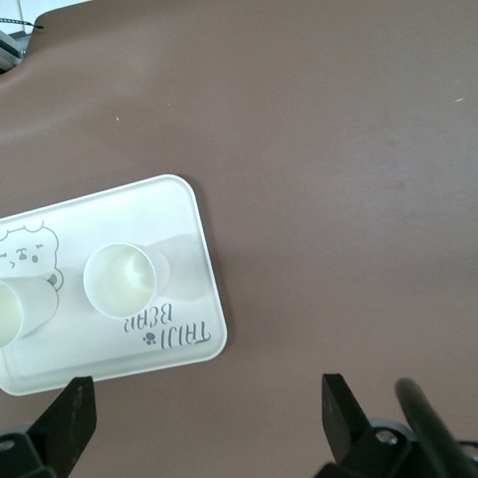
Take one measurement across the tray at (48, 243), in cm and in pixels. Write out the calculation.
Actual size ≈ 22.2 cm
Edges: (72, 200), (116, 376)
Size in pixels = √((116 − 72)² + (376 − 200)²) = 181 px
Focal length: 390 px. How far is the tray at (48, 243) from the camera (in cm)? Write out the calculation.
Distance = focal length × actual size / size in pixels = 390 × 22.2 / 181 = 47.8 cm
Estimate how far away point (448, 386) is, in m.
0.423
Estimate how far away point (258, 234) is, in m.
0.444
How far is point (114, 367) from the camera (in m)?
0.471
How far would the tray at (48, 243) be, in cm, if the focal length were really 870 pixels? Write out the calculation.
Distance = focal length × actual size / size in pixels = 870 × 22.2 / 181 = 106.7 cm
